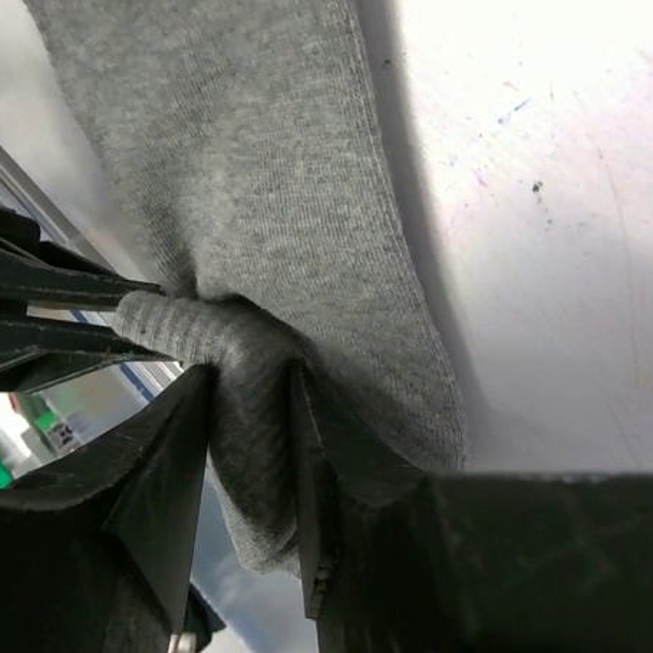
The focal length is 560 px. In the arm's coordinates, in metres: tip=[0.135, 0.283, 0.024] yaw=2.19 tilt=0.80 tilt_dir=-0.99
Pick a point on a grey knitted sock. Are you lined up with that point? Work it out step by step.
Grey knitted sock: at (215, 82)
Where the gripper would land if lowered vertically: (293, 341)
Error right in the picture ≈ -0.014 m
Error up in the picture ≈ 0.073 m
Picture right, in the arm's axes = (cos(yaw), sin(yaw)) = (cos(2.19), sin(2.19)) = (-0.580, 0.814)
Picture up, in the arm's axes = (-sin(yaw), cos(yaw)) = (-0.814, -0.580)
Move = error right * picture right + error up * picture up = -0.014 * (-0.580, 0.814) + 0.073 * (-0.814, -0.580) = (-0.051, -0.054) m
Goal = tip + move = (0.135, 0.283) + (-0.051, -0.054) = (0.084, 0.229) m
Distance to move = sqrt((-0.051)^2 + (-0.054)^2) = 0.074 m
Lined up (within 0.02 m)? 0.074 >= 0.02, so no
